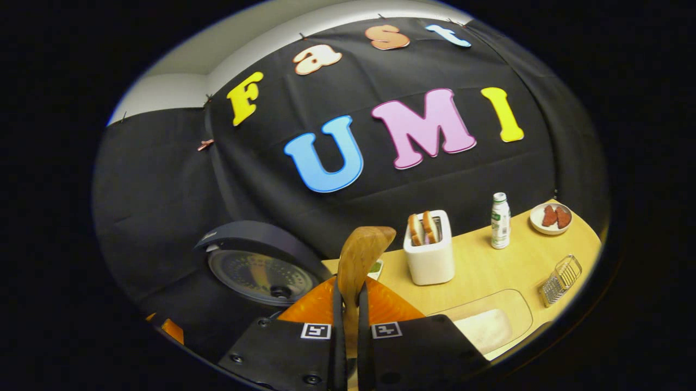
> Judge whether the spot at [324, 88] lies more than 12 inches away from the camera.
Yes.
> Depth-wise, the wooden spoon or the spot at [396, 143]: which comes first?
The wooden spoon.
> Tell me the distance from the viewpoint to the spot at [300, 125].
26.1 inches.
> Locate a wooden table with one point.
[489, 271]
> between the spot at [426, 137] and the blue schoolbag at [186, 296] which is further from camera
Not in this picture.
